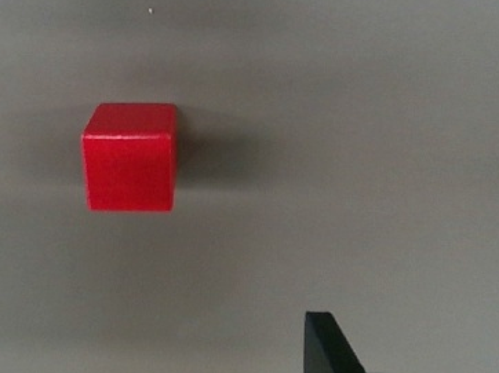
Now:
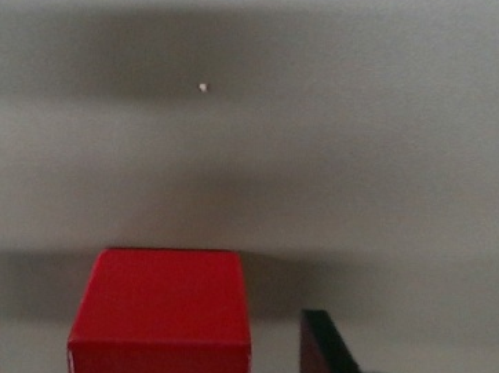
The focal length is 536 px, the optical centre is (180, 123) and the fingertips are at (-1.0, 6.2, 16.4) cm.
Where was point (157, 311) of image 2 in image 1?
[128, 123]
